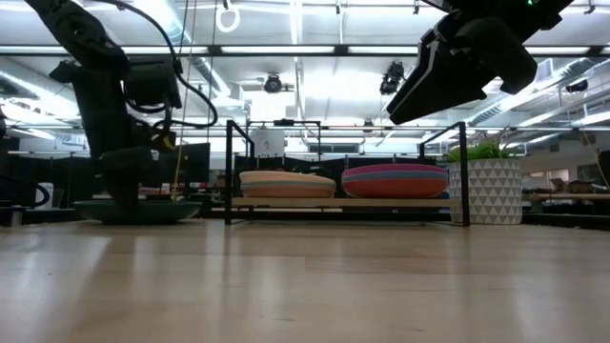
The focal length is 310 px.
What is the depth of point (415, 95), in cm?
27.6
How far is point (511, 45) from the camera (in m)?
0.196
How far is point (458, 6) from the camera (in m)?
0.254
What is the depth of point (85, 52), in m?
0.410
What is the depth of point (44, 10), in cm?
40.8
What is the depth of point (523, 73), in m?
0.201
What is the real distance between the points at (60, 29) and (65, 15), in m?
0.019
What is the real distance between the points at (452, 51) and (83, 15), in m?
0.454
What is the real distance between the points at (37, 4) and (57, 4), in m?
0.023
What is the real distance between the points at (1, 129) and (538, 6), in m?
0.621
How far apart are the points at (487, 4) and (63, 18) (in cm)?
48.7
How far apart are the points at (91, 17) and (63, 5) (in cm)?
3.7
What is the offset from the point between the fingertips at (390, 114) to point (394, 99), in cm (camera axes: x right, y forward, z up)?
0.8, 1.3, 1.9
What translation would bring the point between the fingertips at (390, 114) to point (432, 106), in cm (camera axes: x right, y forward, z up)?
2.5, -4.4, -0.1
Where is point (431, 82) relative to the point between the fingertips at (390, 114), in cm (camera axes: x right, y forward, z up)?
2.1, -5.1, 1.9
